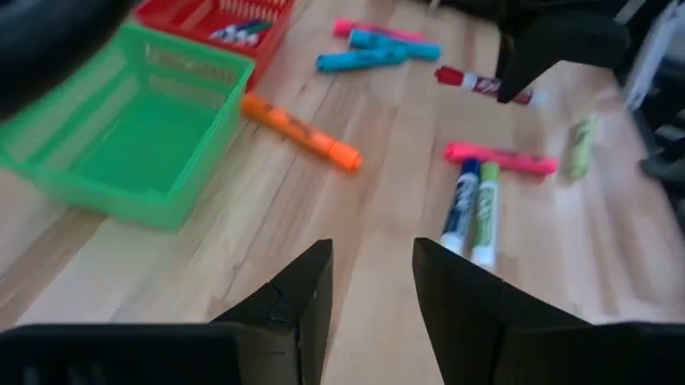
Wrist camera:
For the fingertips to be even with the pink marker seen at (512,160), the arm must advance 24 centimeters.
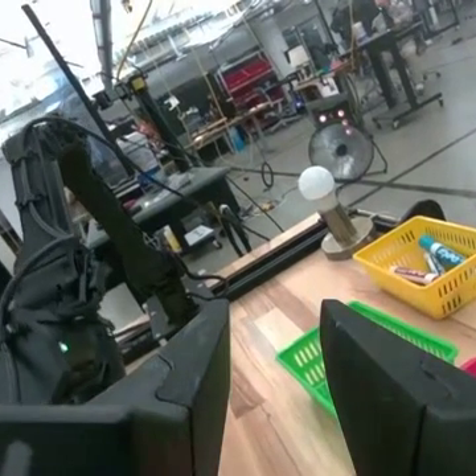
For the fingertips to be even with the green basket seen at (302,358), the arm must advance 30 centimeters.
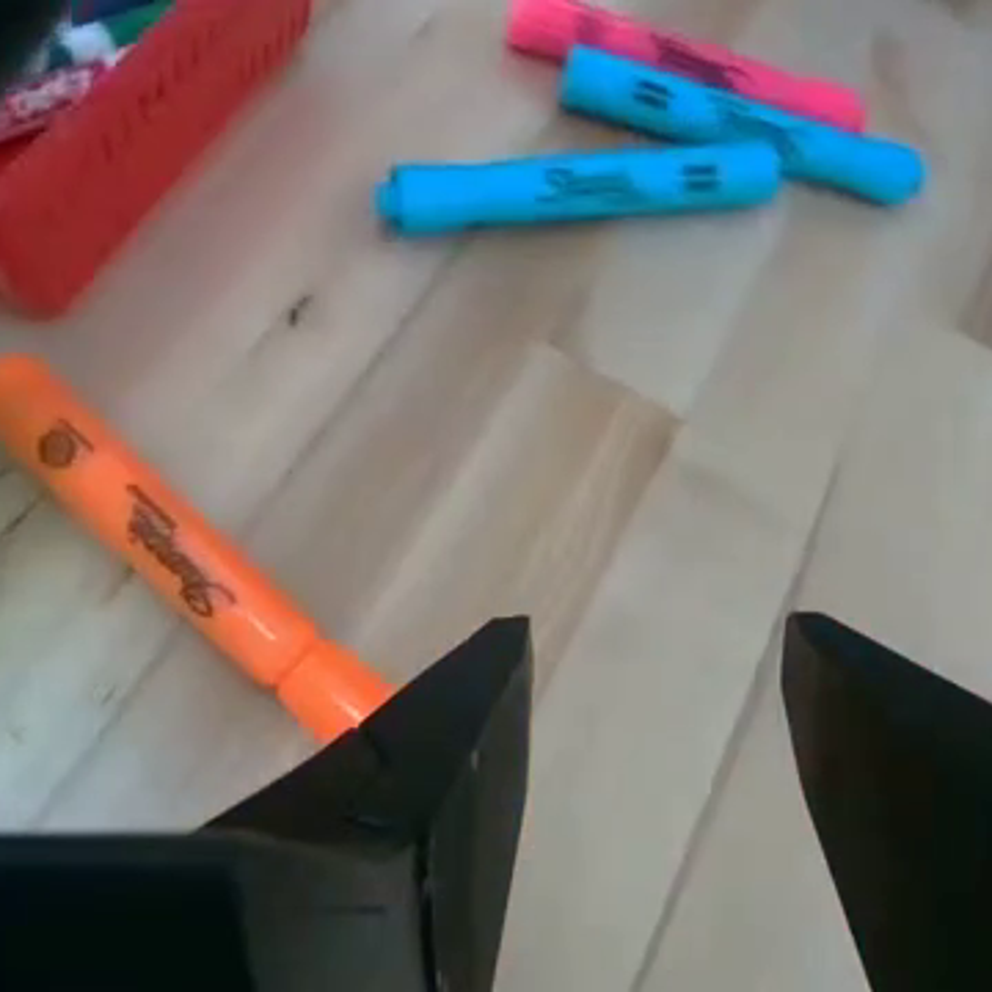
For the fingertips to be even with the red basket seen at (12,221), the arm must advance 8 centimeters.
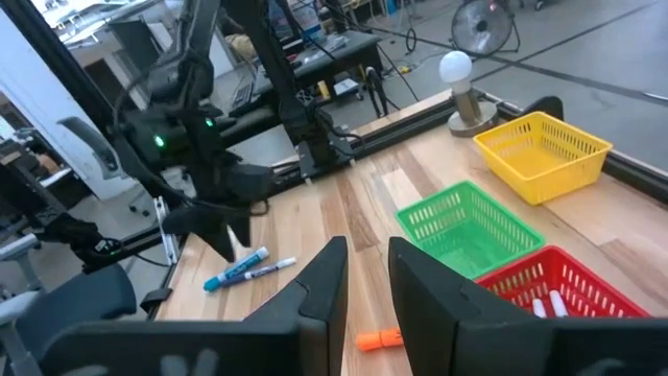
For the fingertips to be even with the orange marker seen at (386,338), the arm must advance 19 centimeters.
